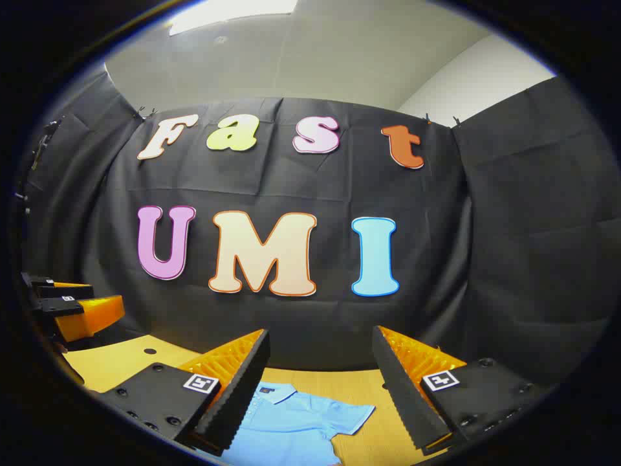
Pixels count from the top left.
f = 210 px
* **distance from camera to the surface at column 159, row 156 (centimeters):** 64
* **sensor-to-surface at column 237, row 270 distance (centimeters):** 63
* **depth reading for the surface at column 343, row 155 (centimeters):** 82
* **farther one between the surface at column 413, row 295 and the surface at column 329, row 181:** surface at column 329, row 181
